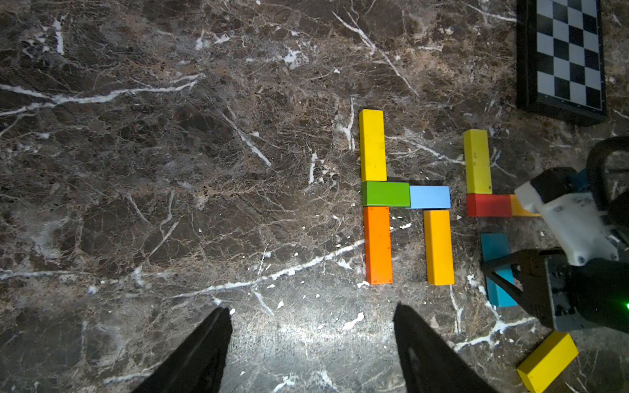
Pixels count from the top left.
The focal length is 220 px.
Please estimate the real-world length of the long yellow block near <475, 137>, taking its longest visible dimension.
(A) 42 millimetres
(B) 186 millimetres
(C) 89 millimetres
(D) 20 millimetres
C
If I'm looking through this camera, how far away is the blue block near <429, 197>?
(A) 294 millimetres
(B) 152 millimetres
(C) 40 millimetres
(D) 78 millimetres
A
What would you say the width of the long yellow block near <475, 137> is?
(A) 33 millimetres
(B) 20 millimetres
A
